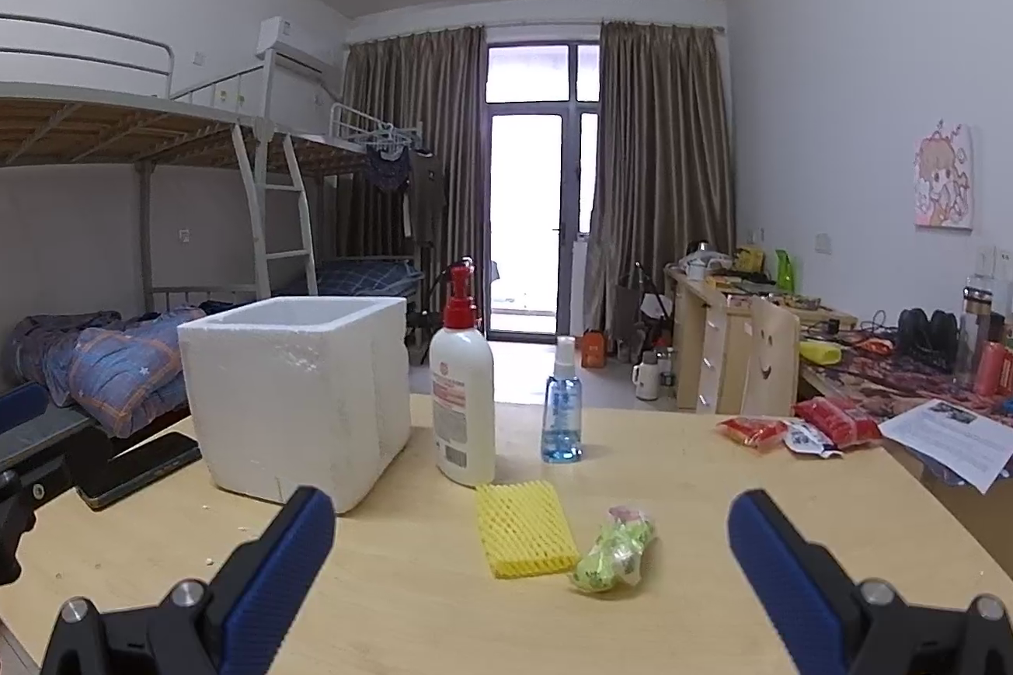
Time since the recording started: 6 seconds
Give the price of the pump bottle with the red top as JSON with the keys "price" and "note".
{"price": null, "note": "The price can't be told from the photo."}
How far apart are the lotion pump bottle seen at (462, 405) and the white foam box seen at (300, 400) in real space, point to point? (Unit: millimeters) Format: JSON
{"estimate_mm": 137}
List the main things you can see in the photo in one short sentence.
A white foam box, a pump bottle, a blue spray bottle, a yellow foam net, some small packets and a black phone are on a table, with a bunk bed, curtains and desks behind.
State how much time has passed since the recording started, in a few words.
6 seconds
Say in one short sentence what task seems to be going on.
A two-jawed gripper seems to be about to handle or tidy the items on the table, perhaps putting them in the foam box.
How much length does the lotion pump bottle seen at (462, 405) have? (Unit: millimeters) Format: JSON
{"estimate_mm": 199}
